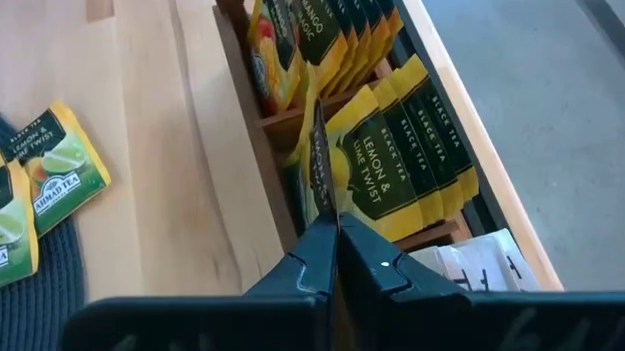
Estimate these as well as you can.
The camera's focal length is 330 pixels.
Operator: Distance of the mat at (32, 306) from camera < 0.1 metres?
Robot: No.
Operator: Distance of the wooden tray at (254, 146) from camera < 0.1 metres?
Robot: No.
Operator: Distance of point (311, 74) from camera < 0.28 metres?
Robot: Yes.
